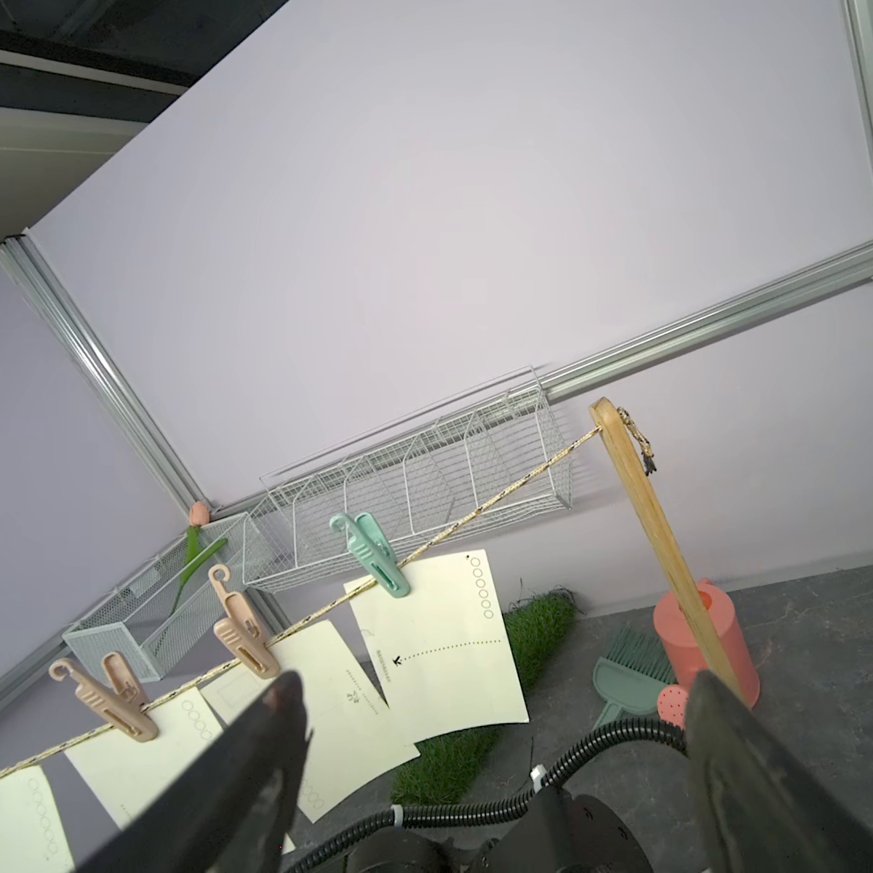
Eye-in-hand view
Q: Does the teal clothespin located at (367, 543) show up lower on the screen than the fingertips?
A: No.
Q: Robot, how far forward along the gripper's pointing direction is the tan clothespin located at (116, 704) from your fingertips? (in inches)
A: Roughly 5.4 in.
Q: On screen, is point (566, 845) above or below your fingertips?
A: In the picture, point (566, 845) is below the fingertips.
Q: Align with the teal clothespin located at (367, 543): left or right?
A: My answer: left.
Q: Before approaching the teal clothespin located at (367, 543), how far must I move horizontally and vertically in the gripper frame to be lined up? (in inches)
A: It's 3.1 in left and 4.5 in down.
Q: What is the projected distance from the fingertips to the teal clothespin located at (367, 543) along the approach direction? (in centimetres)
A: Estimated 18.3 cm.
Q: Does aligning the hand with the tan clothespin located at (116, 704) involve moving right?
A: no
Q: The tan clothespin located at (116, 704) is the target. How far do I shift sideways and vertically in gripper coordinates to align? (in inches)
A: It's 9.4 in left and 7.7 in down in the gripper's frame.
